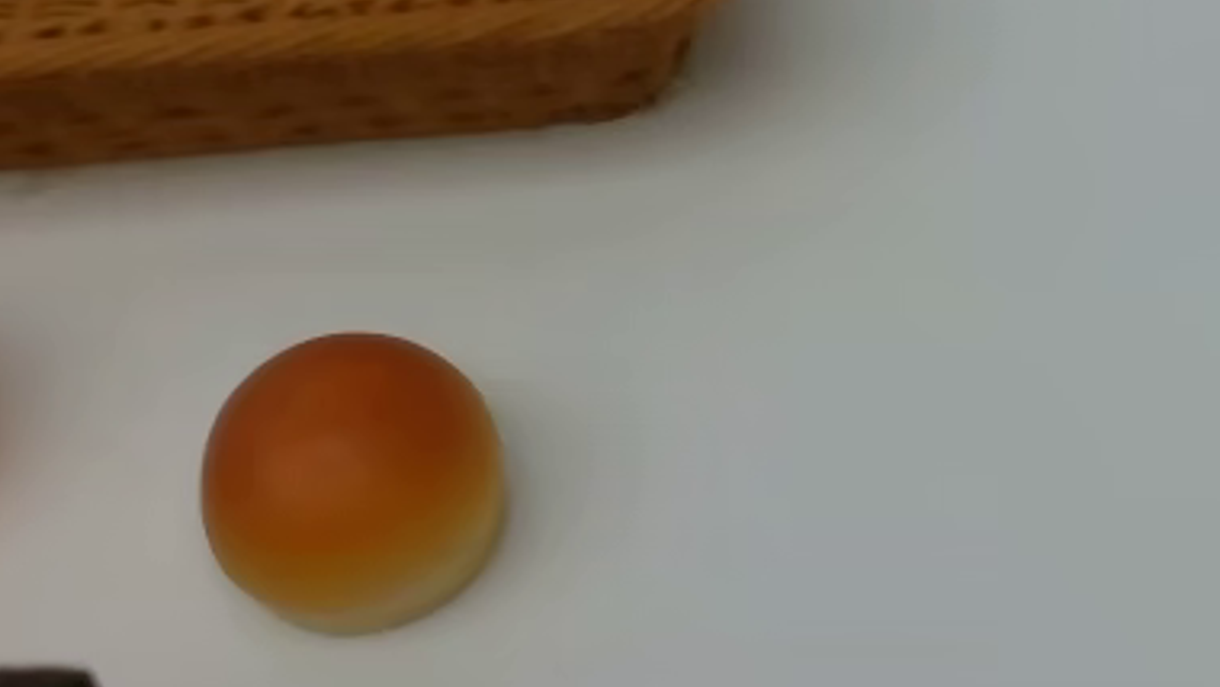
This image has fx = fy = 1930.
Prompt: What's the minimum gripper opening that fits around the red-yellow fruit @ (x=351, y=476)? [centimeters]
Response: ~6.4 centimeters

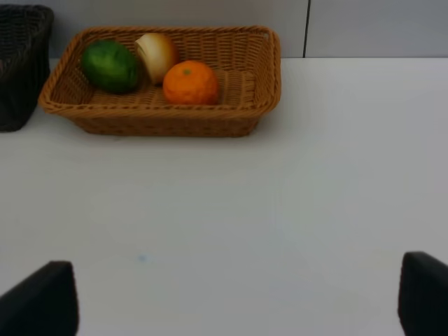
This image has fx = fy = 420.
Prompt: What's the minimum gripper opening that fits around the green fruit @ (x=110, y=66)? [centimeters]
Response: ~7.5 centimeters

